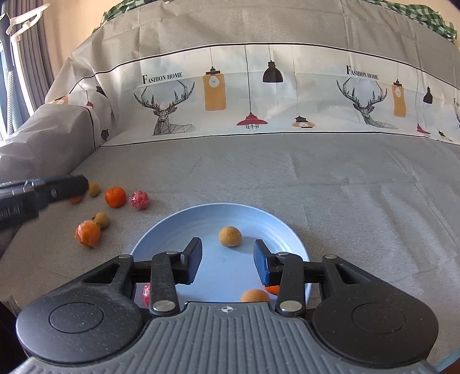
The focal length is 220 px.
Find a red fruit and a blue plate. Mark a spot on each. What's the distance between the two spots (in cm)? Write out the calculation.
Red fruit: pixel (139, 200), depth ~ 32.0 cm
Blue plate: pixel (227, 272), depth ~ 23.1 cm
Difference in the image plane ~ 15.8 cm
Depth difference = 32.0 - 23.1 = 8.9 cm
Distance = sqrt(difference in the image plane**2 + depth difference**2) = sqrt(15.8**2 + 8.9**2) = 18.1 cm
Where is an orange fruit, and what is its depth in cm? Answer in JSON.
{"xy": [115, 195], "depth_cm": 32.9}
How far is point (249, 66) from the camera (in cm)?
52.5
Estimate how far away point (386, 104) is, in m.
0.51
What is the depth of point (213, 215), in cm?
28.2
